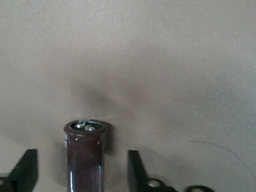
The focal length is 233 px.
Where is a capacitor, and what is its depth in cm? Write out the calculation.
Position in the image: (85, 186)
Edges: (67, 169), (103, 169)
Size in the image = 103 - 67 = 36 px
Actual size ≈ 2.4 cm
Distance from the camera = focal length × actual size / size in the image = 233 × 2.4 / 36 = 15.5 cm
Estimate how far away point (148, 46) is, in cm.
15.6
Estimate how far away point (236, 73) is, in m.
0.150
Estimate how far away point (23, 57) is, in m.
0.172
